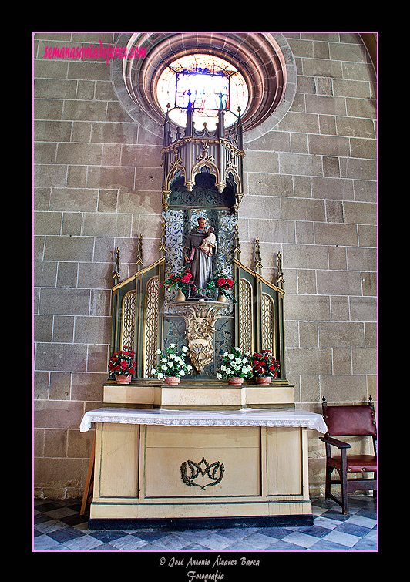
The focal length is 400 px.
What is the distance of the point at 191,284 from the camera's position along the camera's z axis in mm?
5855

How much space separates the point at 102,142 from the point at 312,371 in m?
4.99

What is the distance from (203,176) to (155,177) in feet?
2.61

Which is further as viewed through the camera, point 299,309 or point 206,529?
point 299,309

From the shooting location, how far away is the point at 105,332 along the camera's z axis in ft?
20.0

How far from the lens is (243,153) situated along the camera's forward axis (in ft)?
20.4

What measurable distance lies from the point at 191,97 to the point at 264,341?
4560 millimetres

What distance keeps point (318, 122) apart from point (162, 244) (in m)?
3.51

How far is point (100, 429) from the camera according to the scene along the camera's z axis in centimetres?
468

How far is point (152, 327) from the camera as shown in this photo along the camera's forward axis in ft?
19.9

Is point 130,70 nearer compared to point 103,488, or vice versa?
point 103,488

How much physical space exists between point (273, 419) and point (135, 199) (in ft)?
13.0

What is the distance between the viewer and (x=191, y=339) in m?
5.91

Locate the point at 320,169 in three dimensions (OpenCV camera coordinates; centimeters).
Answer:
(198, -206, 687)

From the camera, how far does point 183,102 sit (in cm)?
733

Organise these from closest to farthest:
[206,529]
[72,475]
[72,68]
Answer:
[206,529] → [72,475] → [72,68]

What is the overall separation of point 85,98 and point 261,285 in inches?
170

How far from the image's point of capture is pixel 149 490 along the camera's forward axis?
4562mm

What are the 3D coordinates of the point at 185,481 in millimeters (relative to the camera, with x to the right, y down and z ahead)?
(-224, 2174, 4602)

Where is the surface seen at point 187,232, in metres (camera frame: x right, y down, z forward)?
(-0.27, -0.93, 6.39)

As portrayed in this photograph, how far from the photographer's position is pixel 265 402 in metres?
5.68

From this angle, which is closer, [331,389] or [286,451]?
[286,451]

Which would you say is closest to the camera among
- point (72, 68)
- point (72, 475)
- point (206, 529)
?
point (206, 529)
